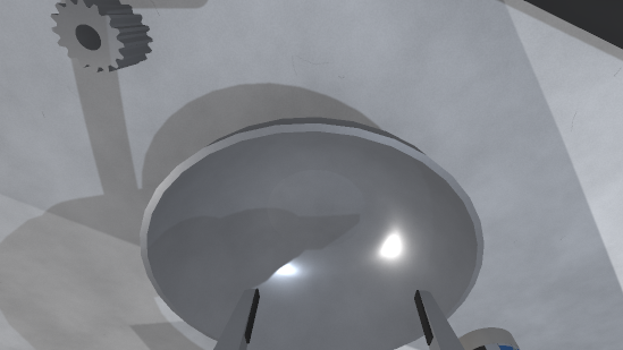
The depth of the gear at (x=110, y=28) is 4.8 inches.
Between the spot at (x=334, y=53) and the spot at (x=75, y=146), the one lying at greater depth is the spot at (x=75, y=146).
Judging by eye, the bowl at (x=312, y=238) is 7.9 inches from the camera.
Comparing the spot at (x=588, y=52) with the spot at (x=11, y=100), the object at greater depth is the spot at (x=11, y=100).
In the real scene, the gear at (x=110, y=28) and the bowl at (x=312, y=238) are separated by 6.2 inches, point to point.
The camera is separated from the spot at (x=356, y=291) by 7.9 inches.
